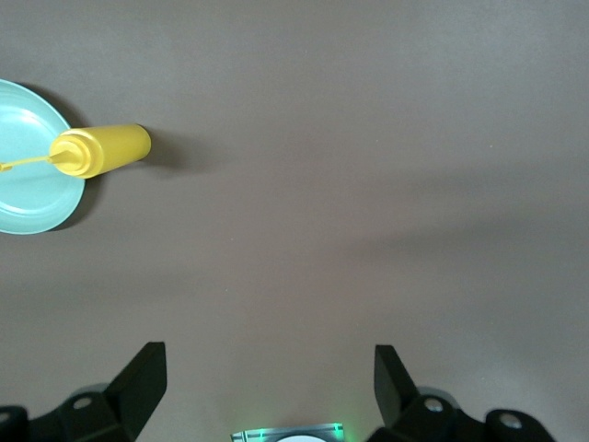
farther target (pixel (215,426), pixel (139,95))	pixel (215,426)
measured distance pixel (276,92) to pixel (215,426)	56.2 cm
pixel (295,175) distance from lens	48.9 cm
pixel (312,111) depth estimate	46.4 cm
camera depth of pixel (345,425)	62.4 cm
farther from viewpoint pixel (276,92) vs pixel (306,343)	pixel (306,343)
